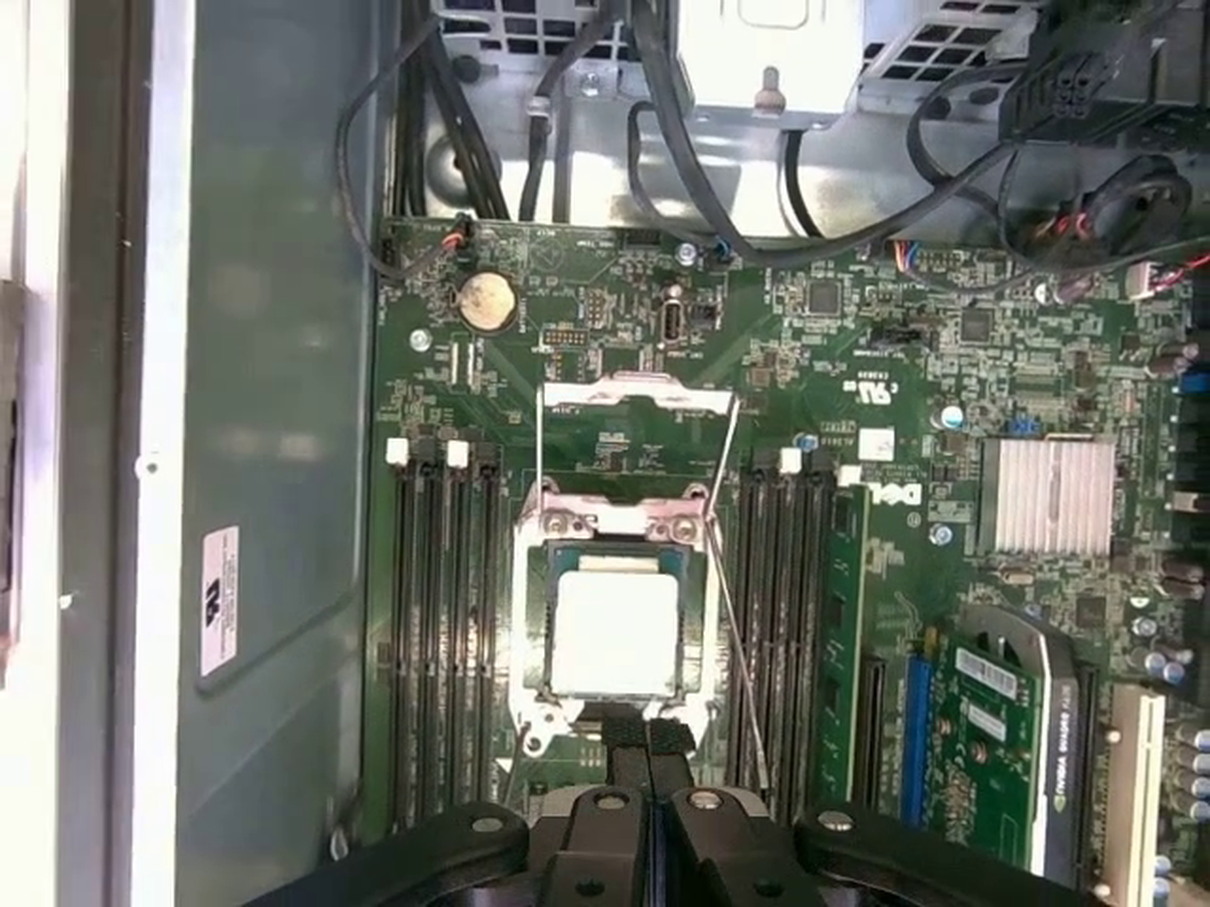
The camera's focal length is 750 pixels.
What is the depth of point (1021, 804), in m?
0.216
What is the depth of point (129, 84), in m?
0.120
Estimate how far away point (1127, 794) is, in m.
0.277
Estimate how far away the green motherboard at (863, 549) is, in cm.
28.5
